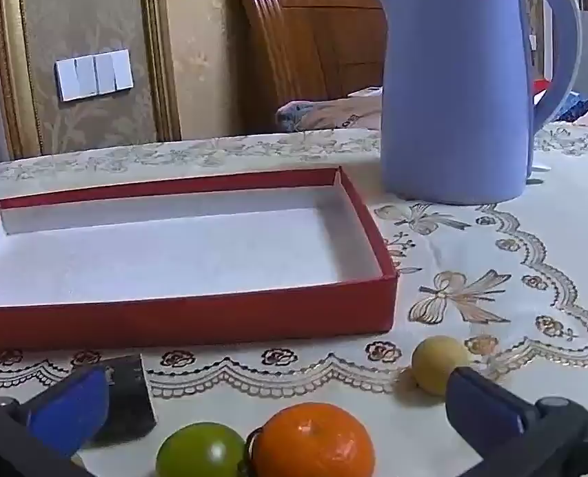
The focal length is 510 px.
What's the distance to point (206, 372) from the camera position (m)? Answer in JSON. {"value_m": 0.251}
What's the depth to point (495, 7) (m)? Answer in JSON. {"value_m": 0.398}
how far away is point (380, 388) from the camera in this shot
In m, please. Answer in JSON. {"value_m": 0.236}
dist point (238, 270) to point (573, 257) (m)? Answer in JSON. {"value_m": 0.245}
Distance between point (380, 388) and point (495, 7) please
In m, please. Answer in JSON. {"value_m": 0.348}
